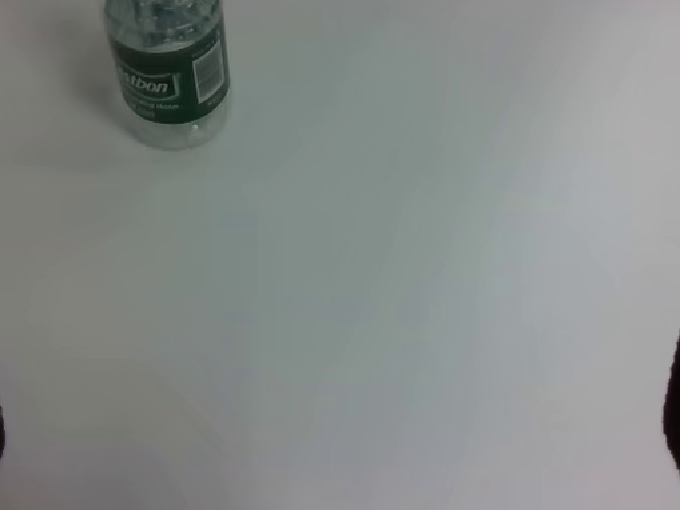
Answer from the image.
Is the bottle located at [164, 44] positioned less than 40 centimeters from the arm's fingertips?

Yes

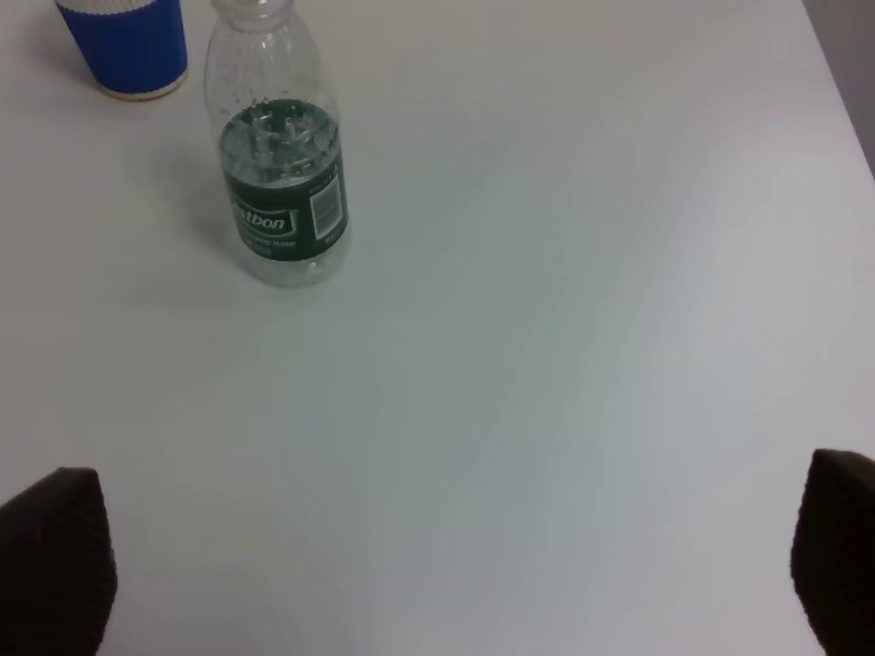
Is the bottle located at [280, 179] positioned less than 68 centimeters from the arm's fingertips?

Yes

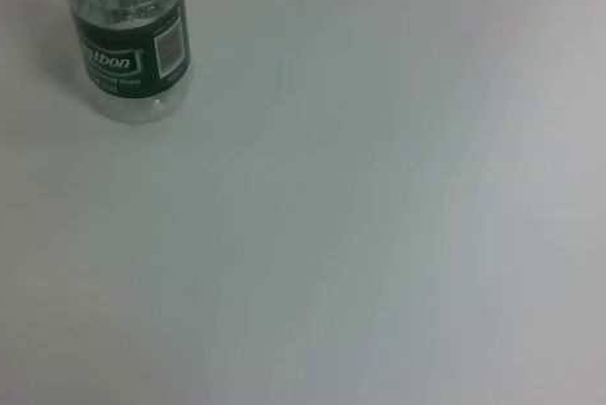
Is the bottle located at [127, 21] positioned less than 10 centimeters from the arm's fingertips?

No

